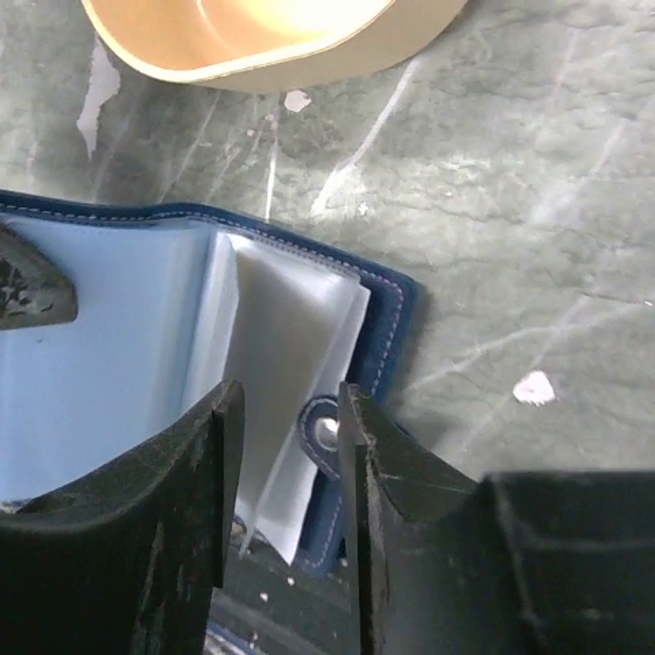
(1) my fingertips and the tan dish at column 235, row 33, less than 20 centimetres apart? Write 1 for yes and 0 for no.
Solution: 1
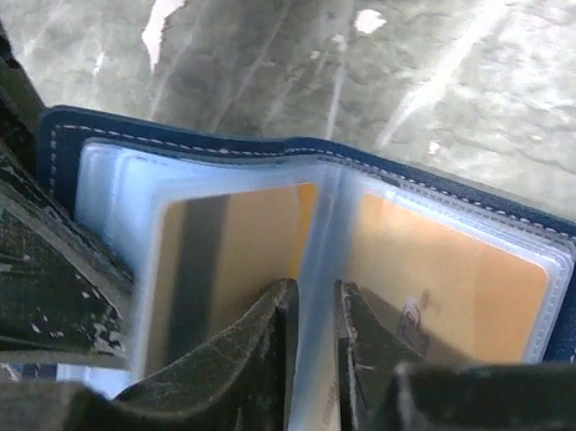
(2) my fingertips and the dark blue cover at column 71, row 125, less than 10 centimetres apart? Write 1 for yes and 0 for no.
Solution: 1
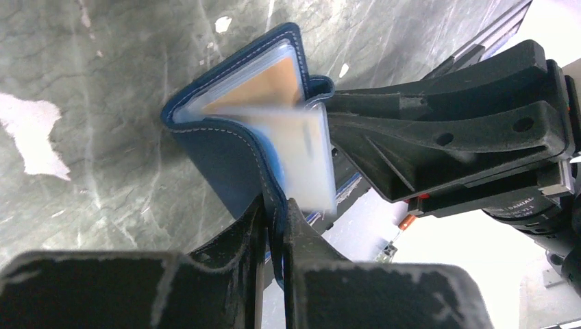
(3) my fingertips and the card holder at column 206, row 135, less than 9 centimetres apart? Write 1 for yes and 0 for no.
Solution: 1
